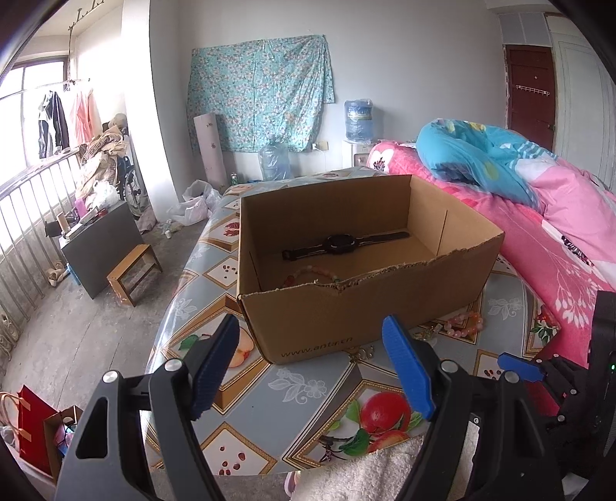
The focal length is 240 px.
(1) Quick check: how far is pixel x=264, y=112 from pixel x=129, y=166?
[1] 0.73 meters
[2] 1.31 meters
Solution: [2] 1.31 meters
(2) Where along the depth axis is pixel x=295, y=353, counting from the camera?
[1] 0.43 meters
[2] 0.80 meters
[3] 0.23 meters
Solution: [3] 0.23 meters
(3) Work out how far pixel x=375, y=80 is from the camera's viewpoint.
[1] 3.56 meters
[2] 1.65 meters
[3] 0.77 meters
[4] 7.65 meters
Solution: [2] 1.65 meters
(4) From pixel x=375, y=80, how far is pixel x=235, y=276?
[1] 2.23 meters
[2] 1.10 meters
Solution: [1] 2.23 meters
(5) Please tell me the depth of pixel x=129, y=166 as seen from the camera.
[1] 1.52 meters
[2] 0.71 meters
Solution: [1] 1.52 meters
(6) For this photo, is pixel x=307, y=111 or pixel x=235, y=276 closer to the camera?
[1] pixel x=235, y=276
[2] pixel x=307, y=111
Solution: [1] pixel x=235, y=276
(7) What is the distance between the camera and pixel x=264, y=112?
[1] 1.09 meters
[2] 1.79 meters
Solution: [2] 1.79 meters
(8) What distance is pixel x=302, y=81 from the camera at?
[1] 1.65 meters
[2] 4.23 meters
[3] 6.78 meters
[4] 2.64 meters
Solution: [1] 1.65 meters
